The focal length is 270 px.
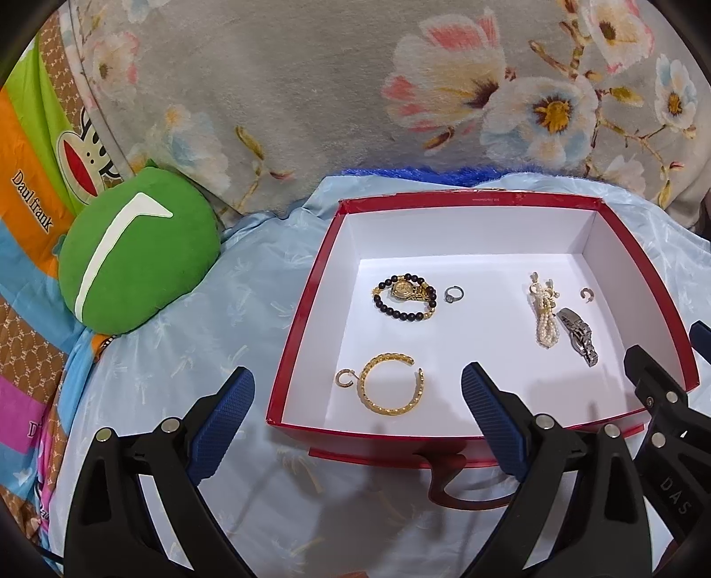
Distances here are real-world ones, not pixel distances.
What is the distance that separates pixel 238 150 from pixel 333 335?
340 millimetres

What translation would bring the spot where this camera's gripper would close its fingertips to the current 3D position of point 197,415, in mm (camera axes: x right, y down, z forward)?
(-50, 6, -61)

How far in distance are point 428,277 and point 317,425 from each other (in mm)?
206

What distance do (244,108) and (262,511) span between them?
0.484 meters

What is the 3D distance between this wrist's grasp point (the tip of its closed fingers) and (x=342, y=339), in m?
0.150

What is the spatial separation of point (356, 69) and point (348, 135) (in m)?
0.109

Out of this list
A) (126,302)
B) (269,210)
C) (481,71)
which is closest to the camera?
(481,71)

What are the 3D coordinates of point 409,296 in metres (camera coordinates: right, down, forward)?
(0.058, 0.008, 0.292)

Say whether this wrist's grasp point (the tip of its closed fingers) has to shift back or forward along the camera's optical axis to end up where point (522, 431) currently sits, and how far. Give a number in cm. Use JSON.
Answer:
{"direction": "back", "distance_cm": 6.9}

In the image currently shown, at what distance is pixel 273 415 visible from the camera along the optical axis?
14.6cm

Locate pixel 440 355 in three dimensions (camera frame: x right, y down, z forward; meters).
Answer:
(0.080, 0.062, 0.243)

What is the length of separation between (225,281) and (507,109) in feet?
1.603

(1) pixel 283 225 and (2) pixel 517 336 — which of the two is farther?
(1) pixel 283 225

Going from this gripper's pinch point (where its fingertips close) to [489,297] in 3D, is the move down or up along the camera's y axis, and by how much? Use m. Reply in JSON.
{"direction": "up", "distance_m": 0.025}

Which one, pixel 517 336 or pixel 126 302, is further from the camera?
pixel 126 302

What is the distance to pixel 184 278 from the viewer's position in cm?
39.2

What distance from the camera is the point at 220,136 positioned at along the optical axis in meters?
0.350

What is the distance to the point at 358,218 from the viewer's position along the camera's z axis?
1.016ft

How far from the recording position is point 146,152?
372 mm

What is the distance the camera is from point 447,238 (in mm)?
307

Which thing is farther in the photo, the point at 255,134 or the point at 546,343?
the point at 255,134

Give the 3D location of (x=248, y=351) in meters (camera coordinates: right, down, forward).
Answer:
(-0.123, 0.072, 0.291)

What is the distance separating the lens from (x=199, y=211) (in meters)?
0.422

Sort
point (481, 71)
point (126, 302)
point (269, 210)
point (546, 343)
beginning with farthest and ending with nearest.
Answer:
point (269, 210) > point (126, 302) > point (481, 71) > point (546, 343)

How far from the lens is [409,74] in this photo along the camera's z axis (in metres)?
0.270

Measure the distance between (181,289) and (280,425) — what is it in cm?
35.8

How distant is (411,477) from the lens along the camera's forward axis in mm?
172
